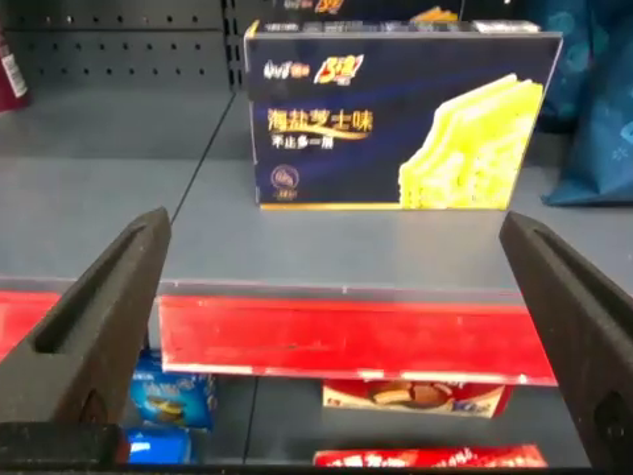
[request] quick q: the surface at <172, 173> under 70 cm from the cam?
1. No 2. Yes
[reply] 2
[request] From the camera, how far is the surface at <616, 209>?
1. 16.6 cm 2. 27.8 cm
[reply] 2
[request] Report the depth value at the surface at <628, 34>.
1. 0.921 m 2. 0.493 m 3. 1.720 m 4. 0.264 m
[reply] 4
